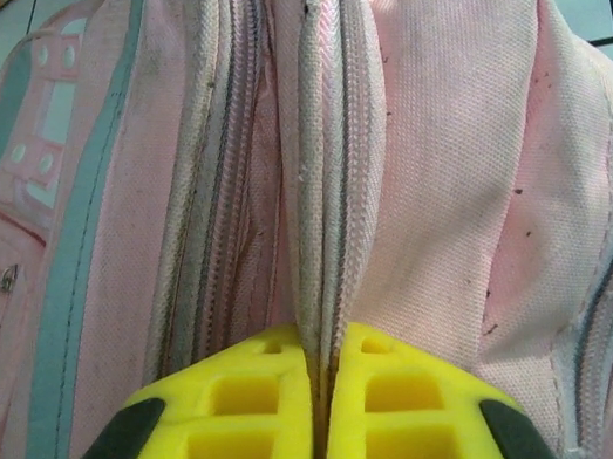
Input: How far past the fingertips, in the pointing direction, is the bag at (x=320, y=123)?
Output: 1.0cm.
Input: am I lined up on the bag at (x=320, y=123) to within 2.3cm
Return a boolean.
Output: False
